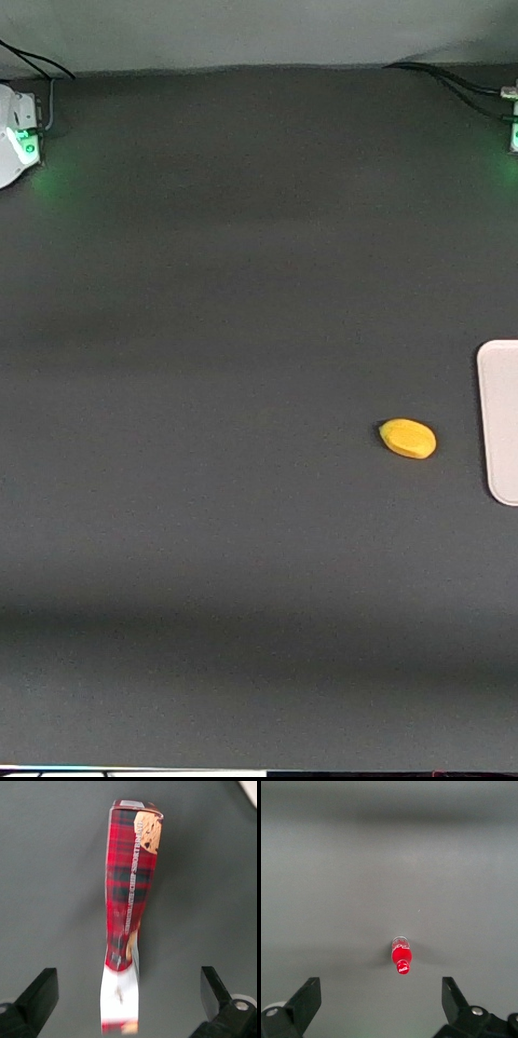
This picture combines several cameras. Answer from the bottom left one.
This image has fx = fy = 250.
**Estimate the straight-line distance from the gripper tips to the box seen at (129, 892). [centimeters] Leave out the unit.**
8.5

